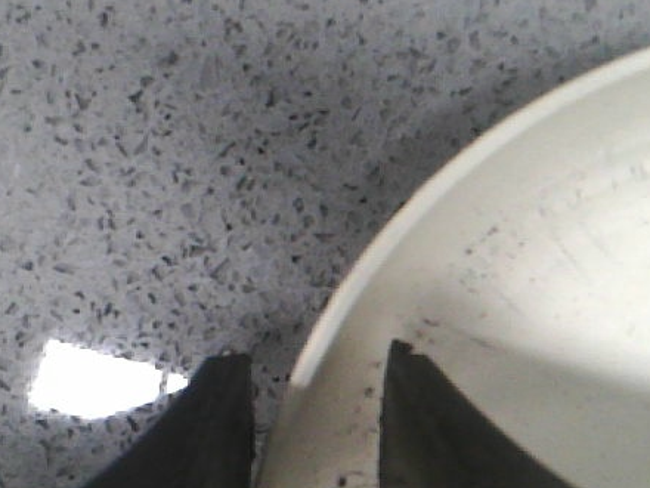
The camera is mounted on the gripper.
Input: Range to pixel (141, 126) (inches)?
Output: 5.6 inches.
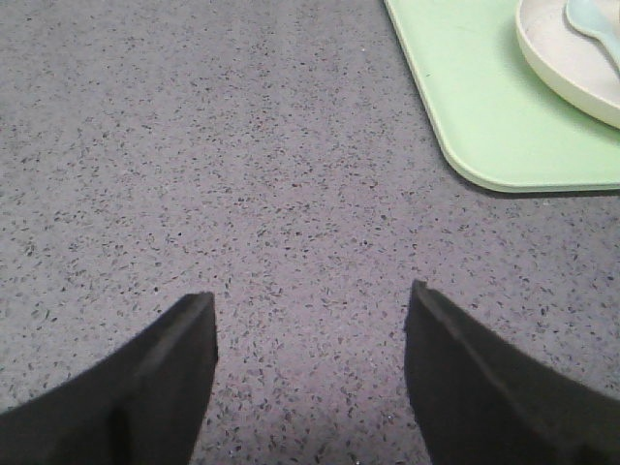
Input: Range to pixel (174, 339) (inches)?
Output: 3.6 inches.
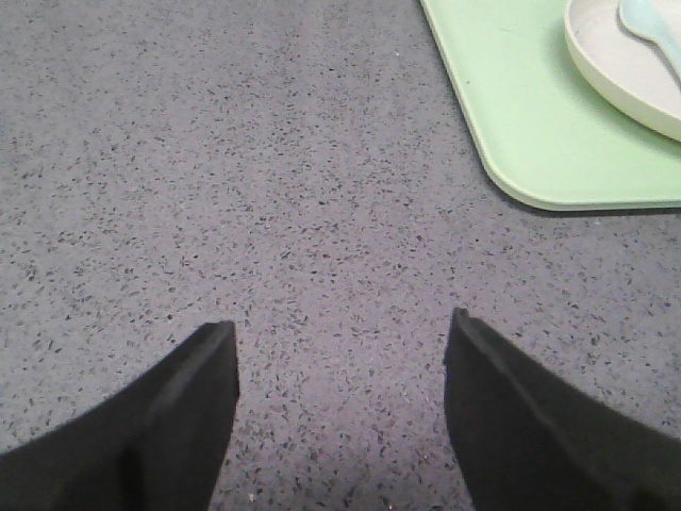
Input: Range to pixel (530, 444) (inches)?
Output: 3.2 inches.
